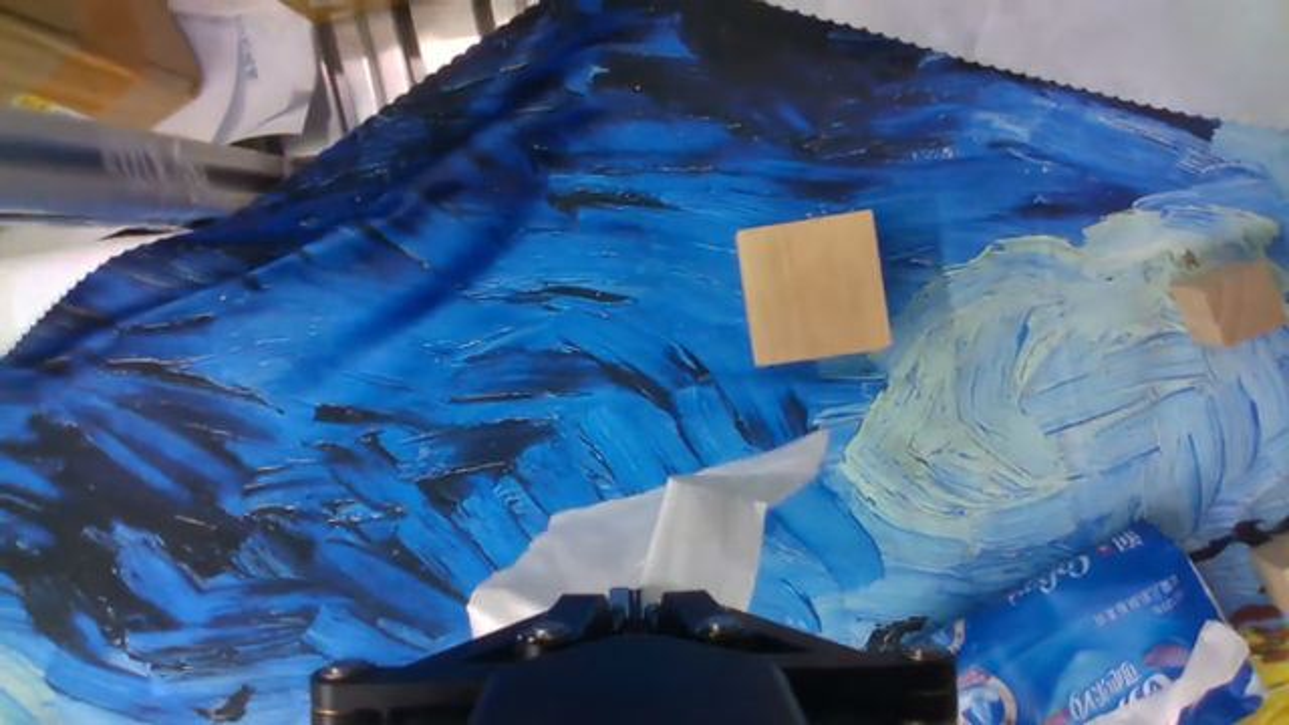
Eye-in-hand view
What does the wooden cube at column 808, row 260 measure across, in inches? 2.2 in
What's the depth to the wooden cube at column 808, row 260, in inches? 15.3 in
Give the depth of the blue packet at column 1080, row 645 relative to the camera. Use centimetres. 41.0 cm
